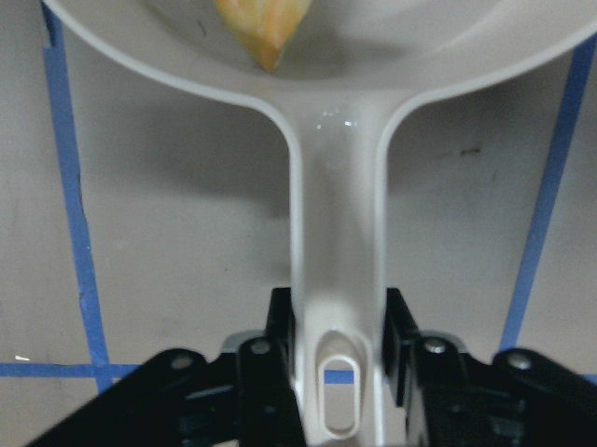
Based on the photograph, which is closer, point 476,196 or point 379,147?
point 379,147

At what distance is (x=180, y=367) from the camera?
0.329 ft

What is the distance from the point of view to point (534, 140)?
0.212 meters

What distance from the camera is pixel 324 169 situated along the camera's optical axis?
153 millimetres

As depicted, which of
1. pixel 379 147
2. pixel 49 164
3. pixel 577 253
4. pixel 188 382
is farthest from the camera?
pixel 577 253

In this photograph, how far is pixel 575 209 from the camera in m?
0.222

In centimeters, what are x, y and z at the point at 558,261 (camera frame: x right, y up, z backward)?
(13.7, -2.1, -23.1)

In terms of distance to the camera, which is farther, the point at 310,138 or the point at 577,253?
the point at 577,253

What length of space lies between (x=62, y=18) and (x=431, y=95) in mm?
125

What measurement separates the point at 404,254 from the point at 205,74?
0.133 metres

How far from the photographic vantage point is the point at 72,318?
23.2 cm

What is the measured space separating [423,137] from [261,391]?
0.519ft

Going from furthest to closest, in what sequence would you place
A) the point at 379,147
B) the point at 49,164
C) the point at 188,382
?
the point at 49,164 → the point at 379,147 → the point at 188,382

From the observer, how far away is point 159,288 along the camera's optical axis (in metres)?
0.229

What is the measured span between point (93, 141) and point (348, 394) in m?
0.190

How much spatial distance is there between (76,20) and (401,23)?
0.122m

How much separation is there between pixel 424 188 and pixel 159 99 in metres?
0.136

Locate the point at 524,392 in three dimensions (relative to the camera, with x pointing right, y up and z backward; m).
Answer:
(0.050, -0.039, -0.097)

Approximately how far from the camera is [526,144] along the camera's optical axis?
0.212 metres

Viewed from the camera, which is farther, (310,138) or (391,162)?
(391,162)

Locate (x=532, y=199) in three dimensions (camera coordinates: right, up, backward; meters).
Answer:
(0.117, 0.012, -0.220)

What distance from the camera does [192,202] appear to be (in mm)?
216

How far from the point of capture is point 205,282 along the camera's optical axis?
0.749 ft
